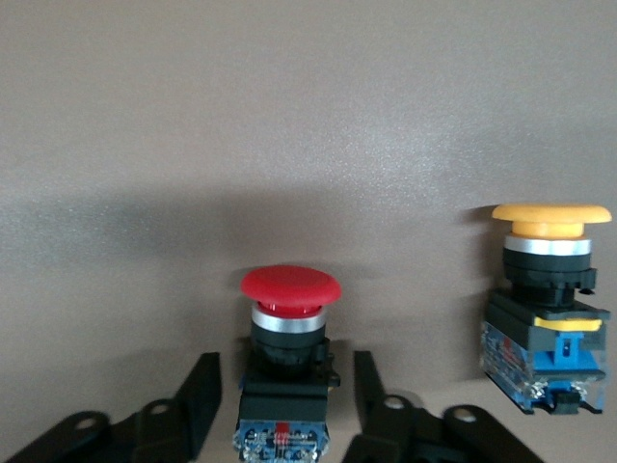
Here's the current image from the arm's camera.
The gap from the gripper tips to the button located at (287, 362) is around 2.5 cm.
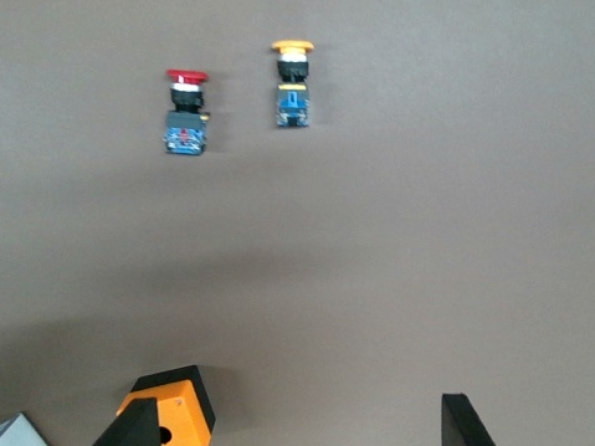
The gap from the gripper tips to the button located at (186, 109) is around 36.2 cm.
